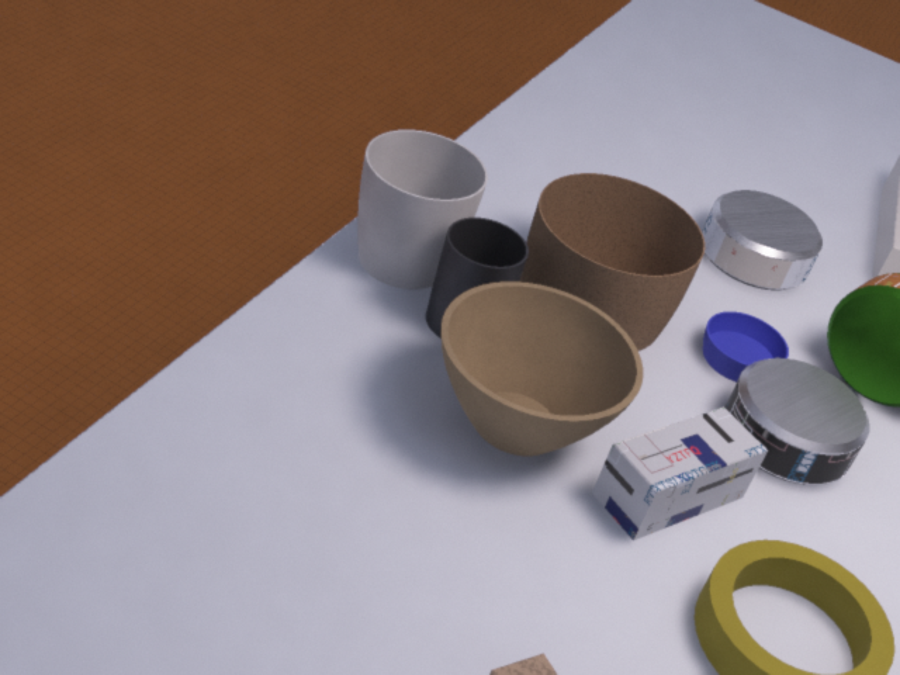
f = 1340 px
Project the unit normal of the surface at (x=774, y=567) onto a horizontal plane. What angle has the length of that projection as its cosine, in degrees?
0

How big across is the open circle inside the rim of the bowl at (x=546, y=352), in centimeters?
11.1

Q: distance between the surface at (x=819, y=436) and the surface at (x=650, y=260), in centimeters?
18.9

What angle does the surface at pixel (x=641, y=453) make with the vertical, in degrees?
90

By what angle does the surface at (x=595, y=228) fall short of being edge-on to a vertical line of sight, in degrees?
6

